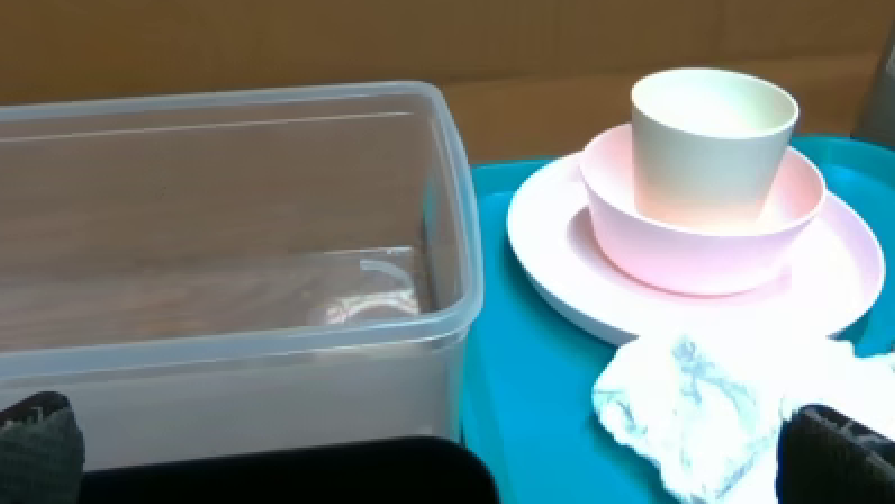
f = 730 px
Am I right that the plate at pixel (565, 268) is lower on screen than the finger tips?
no
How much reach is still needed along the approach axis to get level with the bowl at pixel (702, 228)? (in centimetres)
22.9 centimetres
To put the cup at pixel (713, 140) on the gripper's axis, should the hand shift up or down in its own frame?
down
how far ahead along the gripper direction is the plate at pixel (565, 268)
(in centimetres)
23.7 centimetres
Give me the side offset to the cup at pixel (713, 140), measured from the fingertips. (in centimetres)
right: 12.4 centimetres
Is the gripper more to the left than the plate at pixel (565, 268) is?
yes
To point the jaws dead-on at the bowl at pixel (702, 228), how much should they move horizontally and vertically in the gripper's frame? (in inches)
right: 5.0 inches, down: 4.0 inches
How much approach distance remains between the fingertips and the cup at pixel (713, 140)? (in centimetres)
22.7 centimetres
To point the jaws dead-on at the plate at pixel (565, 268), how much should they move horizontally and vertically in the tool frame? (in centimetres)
right: 6.6 centimetres, down: 13.0 centimetres
